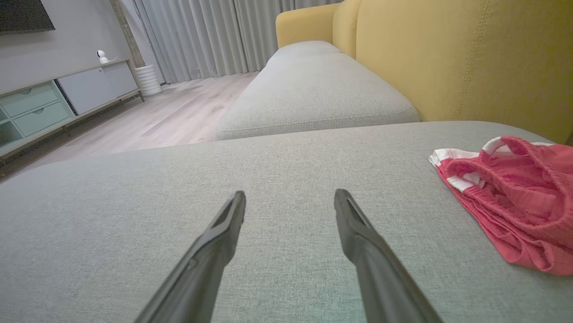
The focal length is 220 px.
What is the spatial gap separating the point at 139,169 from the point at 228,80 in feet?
10.255

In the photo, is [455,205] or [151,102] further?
[151,102]

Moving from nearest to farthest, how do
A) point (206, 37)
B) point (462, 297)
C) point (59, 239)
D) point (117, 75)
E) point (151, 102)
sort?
point (462, 297) → point (59, 239) → point (117, 75) → point (151, 102) → point (206, 37)

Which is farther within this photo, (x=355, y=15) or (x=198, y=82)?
(x=198, y=82)

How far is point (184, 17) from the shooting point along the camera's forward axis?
120.67 inches

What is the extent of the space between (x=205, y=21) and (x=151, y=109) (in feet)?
5.572

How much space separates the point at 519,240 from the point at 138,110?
296.0 centimetres

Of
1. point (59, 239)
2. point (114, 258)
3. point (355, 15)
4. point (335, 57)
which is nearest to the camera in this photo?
point (114, 258)

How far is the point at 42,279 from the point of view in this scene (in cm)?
19.6

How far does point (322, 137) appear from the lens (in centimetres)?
36.7

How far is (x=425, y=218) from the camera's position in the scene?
19.7cm

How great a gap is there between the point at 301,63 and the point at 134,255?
3.593 ft

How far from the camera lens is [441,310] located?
138 mm

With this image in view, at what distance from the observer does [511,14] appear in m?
0.351

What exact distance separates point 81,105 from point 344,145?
2574 millimetres

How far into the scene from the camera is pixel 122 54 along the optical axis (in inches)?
105.50

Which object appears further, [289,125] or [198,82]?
[198,82]

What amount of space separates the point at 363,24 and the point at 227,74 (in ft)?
9.300

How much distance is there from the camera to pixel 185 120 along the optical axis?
6.044ft

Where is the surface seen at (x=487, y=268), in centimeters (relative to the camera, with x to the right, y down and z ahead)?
(14.8, 6.5, 15.6)

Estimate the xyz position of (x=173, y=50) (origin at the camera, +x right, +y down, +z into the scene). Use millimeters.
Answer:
(-1727, -1962, 3316)

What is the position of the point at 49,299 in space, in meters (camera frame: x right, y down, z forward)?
(-0.207, 0.105, 0.179)

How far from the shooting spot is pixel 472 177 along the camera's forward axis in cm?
21.3
